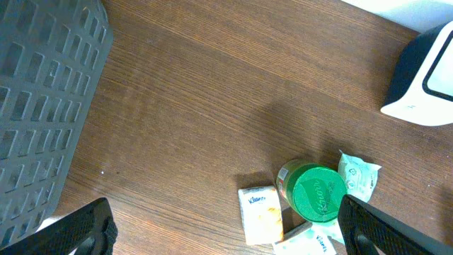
How far should the end effector advance along its axis to be level with the dark grey basket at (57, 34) in inches?

It's 6.8 in.

Estimate the left/right move needed to align the gripper with the dark grey basket. [inches]

My estimate is 6.6 in left.

Using the camera on the wrist, should the hand be nudged up or down to point right at the dark grey basket?

Go up.

